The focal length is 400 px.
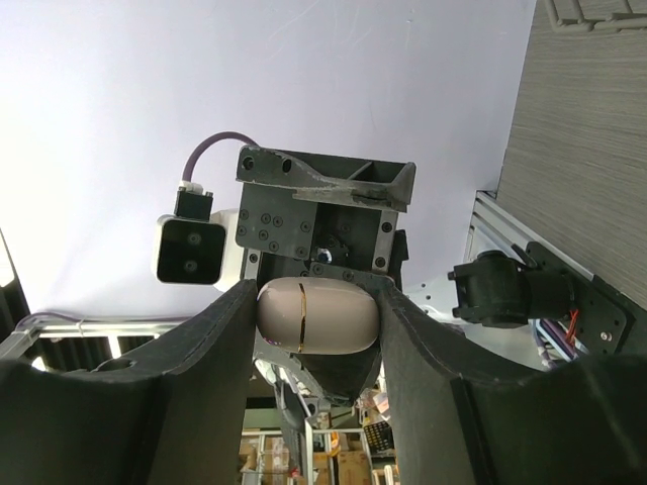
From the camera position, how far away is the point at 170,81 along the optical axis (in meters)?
0.648

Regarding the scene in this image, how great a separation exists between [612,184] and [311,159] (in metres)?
0.388

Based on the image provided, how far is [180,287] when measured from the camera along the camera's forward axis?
0.802 m

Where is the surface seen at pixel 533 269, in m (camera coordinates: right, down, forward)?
(0.280, 0.037, 0.529)

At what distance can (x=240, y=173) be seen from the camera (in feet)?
0.734

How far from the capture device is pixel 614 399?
3.2 centimetres

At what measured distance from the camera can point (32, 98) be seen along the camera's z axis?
0.642 meters

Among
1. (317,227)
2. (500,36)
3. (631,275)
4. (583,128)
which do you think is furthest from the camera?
(500,36)

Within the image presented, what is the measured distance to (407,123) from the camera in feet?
2.313

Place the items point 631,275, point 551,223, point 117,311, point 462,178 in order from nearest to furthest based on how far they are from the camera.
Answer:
point 631,275, point 551,223, point 462,178, point 117,311

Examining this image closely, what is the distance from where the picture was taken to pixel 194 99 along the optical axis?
663mm

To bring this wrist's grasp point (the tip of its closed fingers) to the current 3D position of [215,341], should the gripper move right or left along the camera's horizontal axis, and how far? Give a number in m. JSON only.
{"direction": "left", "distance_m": 0.022}

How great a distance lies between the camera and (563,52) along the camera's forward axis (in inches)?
20.26

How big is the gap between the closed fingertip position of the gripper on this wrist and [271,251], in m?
0.083

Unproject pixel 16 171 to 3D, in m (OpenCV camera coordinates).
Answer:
(-0.542, -0.124, 0.687)

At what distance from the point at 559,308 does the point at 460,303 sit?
120 millimetres

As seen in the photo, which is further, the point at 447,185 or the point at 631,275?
the point at 447,185

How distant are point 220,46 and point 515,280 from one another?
22.02 inches

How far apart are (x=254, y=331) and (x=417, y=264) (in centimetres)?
72.7

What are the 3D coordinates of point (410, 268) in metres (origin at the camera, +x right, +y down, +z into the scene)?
(0.180, 0.055, 0.832)

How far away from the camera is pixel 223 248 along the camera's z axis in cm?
26.5

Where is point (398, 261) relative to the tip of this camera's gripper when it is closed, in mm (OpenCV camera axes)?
(45, -7, 77)

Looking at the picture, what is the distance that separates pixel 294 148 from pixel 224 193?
0.505 feet

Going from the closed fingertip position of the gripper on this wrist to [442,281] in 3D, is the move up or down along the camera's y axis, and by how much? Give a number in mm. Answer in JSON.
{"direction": "down", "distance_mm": 32}

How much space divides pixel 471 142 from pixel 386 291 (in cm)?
67.7

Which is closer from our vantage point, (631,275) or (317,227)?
(317,227)

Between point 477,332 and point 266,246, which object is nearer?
point 266,246
